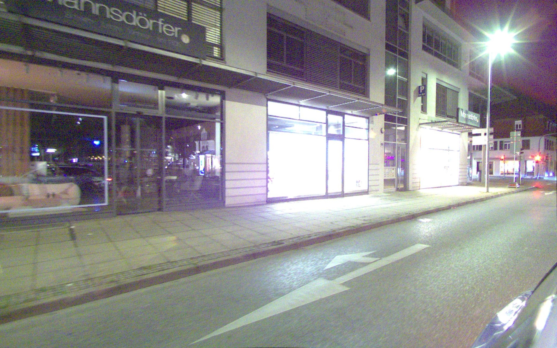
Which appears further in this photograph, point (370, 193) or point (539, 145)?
point (539, 145)

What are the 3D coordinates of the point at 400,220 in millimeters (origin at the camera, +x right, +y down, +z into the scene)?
(3459, 1324, 7926)

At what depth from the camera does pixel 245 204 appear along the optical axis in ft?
30.7

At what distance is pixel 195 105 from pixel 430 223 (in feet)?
28.8

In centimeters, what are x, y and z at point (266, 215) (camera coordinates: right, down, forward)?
(-22, 115, 770)

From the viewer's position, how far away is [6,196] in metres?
7.43

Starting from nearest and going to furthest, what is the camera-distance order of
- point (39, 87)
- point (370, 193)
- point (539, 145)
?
point (39, 87)
point (370, 193)
point (539, 145)

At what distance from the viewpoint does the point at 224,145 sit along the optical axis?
29.0 feet

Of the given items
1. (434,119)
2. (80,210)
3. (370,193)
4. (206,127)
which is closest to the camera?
(80,210)

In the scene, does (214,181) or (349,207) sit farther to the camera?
(214,181)

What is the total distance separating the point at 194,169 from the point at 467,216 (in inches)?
409

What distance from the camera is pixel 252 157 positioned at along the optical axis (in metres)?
9.51

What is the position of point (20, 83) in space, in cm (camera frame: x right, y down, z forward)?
(-721, -237, 818)

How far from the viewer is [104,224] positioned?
243 inches

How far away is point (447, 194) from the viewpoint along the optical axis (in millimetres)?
13929

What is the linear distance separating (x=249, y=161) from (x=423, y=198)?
25.0 ft

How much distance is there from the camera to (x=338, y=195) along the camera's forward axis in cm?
1215

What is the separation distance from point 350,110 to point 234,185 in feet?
21.4

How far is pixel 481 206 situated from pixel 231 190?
9228 millimetres

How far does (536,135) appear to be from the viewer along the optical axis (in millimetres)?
41046

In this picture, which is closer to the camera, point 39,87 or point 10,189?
point 10,189

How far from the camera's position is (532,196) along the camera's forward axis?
14471mm

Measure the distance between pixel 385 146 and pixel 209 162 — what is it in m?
11.1
